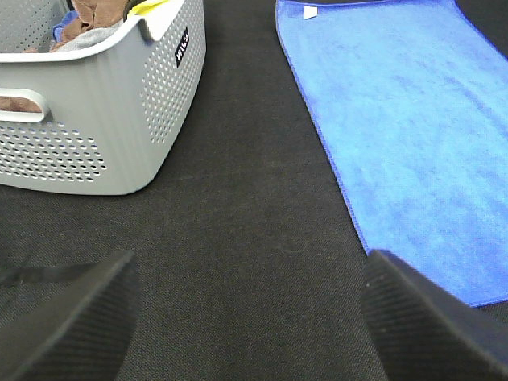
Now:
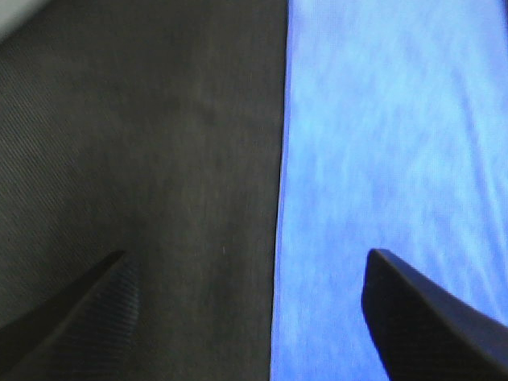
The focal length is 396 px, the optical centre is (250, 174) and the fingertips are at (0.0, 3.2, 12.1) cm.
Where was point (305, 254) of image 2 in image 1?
[380, 228]
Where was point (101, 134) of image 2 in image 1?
[221, 202]
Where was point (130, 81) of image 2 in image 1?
[228, 172]
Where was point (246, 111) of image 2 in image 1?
[300, 161]
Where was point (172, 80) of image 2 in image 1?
[250, 163]
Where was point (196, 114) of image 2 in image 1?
[270, 174]
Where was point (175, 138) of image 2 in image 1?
[263, 190]
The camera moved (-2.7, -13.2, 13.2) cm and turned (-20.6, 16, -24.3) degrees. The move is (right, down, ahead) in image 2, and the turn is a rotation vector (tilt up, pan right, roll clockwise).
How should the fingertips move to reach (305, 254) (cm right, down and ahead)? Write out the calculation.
Same point in image 1: (380, 228)
Lens distortion: small
Corrected for the turn = (380, 228) rotated by (20.6, -16, 24.3) degrees = (265, 112)
Shift in y = 112 − 254 = -142 px
Pixels from centre = 112 − 174 = -62 px
Depth = (focal length × move down − pixels from centre × move ahead) / shift = (396 × (-13.2) − (-62) × 13.2) / (-142) = (-5227.2 − (-818.4)) / (-142) = -4408.8 / (-142) = 31.0 cm
Right of the camera = (x − centre x) × depth / focal length = (305 − 250) × 31.0 / 396 = 4.3 cm
Down from the camera = (y − centre y) × depth / focal length = (254 − 174) × 31.0 / 396 = 6.3 cm
From the fingertips = (right, down, depth) − fingertips = (4.3, 6.3, 31.0) − (0.0, 3.2, 12.1) = (4.3, 3.1, 18.9) cm
Between the fingers? no
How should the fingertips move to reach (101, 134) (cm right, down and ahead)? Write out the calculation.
Same point in image 1: (221, 202)
Lens distortion: small
Corrected for the turn = (221, 202) rotated by (20.6, -16, 24.3) degrees = (125, 15)
Shift in y = 15 − 134 = -119 px
Pixels from centre = 15 − 174 = -159 px
Depth = (focal length × move down − pixels from centre × move ahead) / shift = (396 × (-13.2) − (-159) × 13.2) / (-119) = (-5227.2 − (-2098.8)) / (-119) = -3128.4 / (-119) = 26.3 cm
Right of the camera = (x − centre x) × depth / focal length = (101 − 250) × 26.3 / 396 = -9.9 cm
Down from the camera = (y − centre y) × depth / focal length = (134 − 174) × 26.3 / 396 = -2.7 cm
From the fingertips = (right, down, depth) − fingertips = (-9.9, -2.7, 26.3) − (0.0, 3.2, 12.1) = (-9.9, -5.9, 14.2) cm
Between the fingers? no
